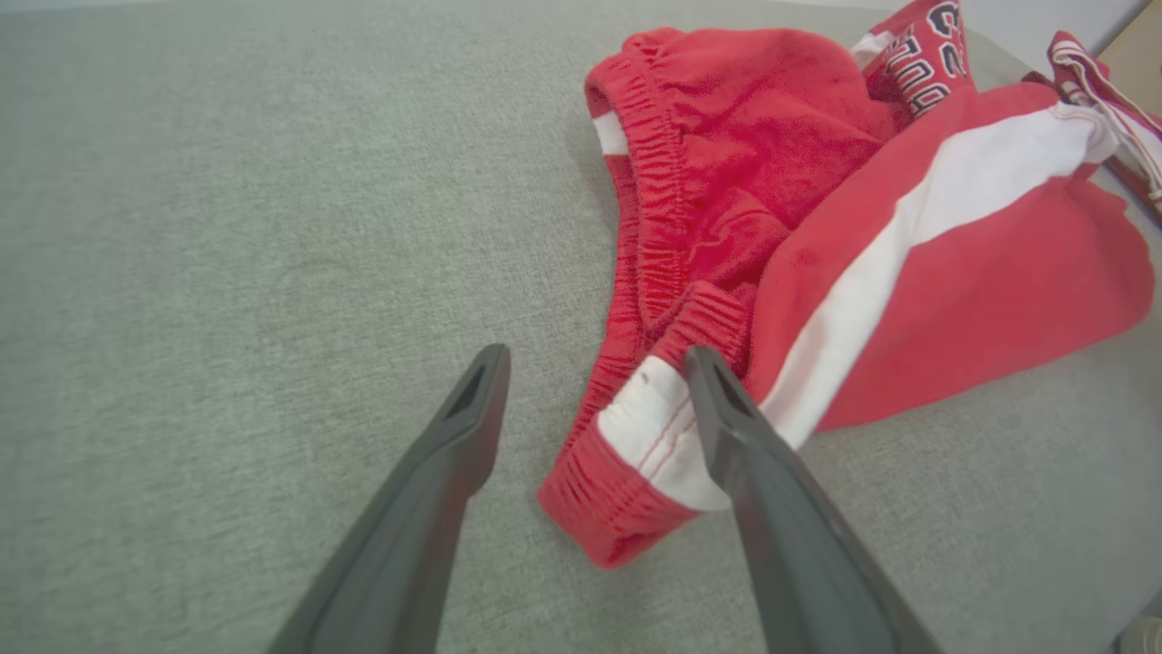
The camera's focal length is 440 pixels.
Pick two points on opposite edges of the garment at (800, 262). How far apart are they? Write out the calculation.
Physical span ~ 16.5 cm
Edge pixels: (693, 32), (874, 419)
Span in the image = sqrt((874 - 693)**2 + (419 - 32)**2) = 427 px
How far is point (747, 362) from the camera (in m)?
0.12
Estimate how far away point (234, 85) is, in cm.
18.9
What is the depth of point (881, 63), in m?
0.20
